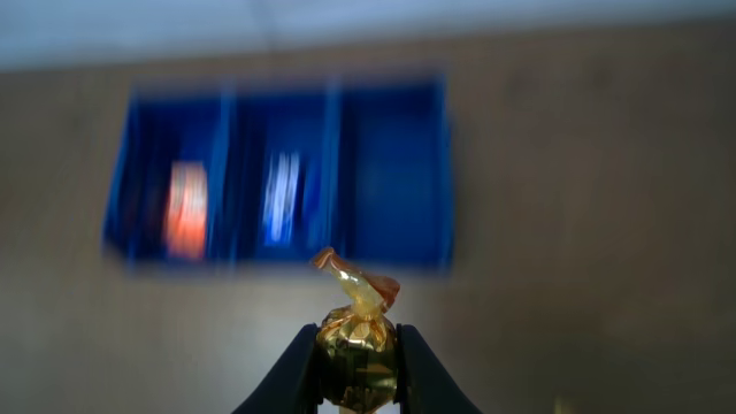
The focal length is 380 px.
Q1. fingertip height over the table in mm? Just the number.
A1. 261

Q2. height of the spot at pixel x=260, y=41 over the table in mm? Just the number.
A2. 0

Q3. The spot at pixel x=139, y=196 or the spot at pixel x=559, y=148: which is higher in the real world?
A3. spot at pixel x=139, y=196

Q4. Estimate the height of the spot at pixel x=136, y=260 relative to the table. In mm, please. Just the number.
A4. 42

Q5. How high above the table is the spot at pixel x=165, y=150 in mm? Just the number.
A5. 35

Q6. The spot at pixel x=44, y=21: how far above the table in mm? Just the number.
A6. 46

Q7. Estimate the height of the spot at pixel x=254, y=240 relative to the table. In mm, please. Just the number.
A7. 17

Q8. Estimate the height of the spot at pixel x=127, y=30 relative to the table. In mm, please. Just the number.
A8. 29

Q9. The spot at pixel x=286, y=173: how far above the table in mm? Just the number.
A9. 18

